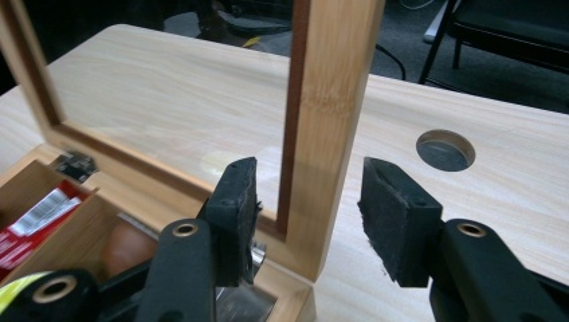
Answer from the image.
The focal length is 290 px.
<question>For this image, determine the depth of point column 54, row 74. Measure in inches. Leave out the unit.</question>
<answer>16.6</answer>
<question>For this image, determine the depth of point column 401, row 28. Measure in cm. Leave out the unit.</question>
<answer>151.0</answer>
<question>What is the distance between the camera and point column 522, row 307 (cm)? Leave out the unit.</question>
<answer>4.6</answer>
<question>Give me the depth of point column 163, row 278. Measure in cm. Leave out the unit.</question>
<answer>5.3</answer>
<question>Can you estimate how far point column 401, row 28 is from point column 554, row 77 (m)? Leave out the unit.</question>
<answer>0.684</answer>
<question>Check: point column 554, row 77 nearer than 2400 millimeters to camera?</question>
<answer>Yep</answer>
